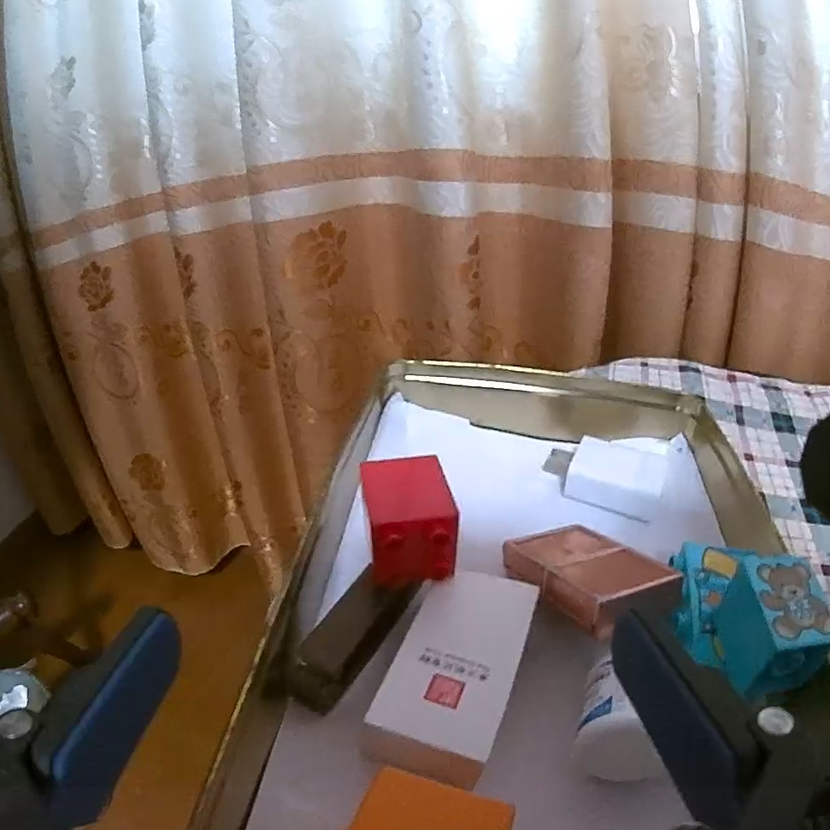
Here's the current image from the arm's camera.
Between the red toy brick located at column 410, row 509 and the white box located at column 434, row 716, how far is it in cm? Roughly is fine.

approximately 7 cm

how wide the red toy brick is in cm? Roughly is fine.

approximately 3 cm

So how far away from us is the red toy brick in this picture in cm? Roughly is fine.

approximately 18 cm

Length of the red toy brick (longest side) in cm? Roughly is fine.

approximately 5 cm

